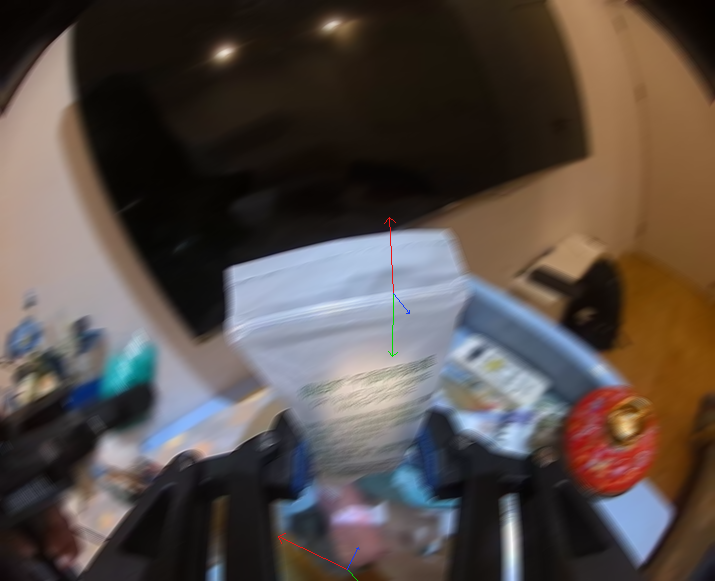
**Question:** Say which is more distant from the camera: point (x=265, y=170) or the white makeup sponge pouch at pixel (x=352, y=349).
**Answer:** point (x=265, y=170)

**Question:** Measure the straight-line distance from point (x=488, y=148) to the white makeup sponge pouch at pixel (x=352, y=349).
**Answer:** approximately 0.416 m

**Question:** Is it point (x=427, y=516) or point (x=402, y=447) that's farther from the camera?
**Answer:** point (x=427, y=516)

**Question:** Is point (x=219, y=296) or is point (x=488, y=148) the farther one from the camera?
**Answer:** point (x=488, y=148)

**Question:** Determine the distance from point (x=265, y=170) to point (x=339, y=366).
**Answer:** approximately 0.240 m

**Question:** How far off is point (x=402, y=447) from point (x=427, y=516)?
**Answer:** approximately 0.148 m

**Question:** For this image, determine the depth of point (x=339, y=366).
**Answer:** approximately 0.070 m

